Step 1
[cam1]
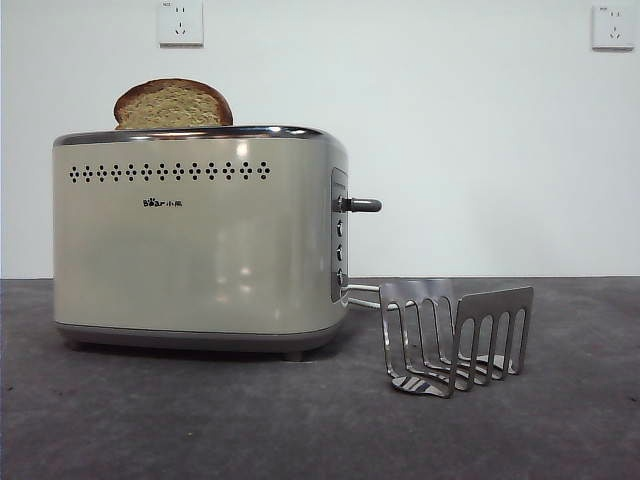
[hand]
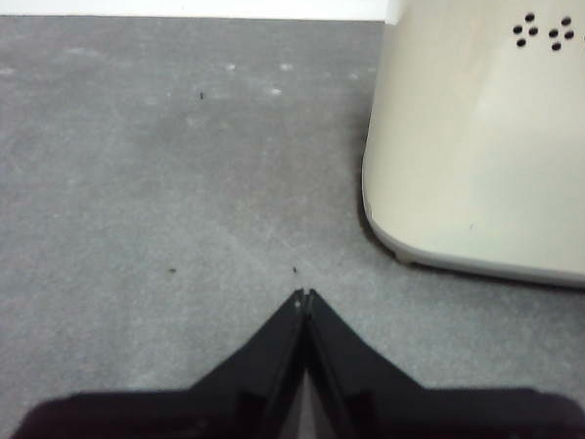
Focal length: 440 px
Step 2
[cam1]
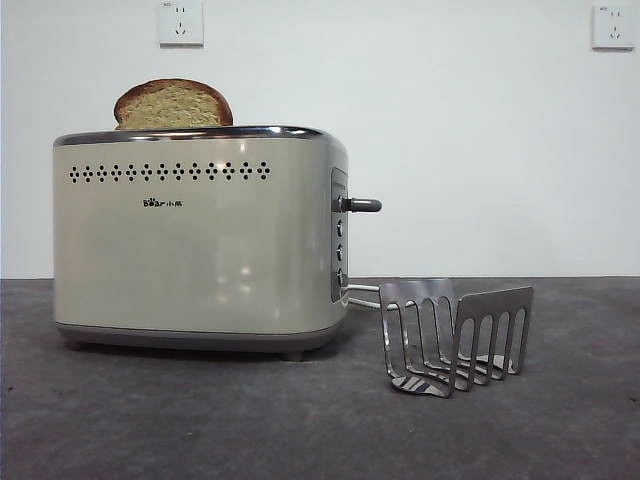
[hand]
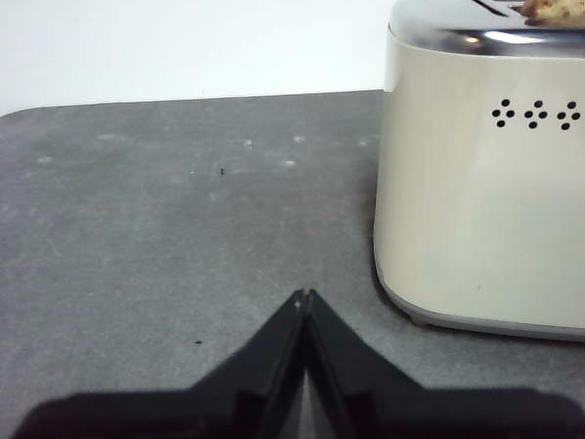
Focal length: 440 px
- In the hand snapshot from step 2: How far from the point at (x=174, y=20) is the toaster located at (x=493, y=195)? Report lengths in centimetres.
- Close to 59.6cm.
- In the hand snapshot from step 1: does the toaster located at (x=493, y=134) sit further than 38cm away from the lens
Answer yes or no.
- No.
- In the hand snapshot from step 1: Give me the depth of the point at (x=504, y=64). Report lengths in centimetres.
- Maybe 17.6cm.
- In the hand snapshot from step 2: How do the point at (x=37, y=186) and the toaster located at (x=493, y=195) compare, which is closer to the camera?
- The toaster located at (x=493, y=195), I think.
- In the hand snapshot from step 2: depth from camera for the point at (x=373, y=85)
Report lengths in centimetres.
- 73.6cm.
